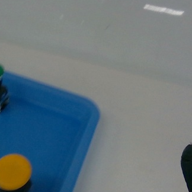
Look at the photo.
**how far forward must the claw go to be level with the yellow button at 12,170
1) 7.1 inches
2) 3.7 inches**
2

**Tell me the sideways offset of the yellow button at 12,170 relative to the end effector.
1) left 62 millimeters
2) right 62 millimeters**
1

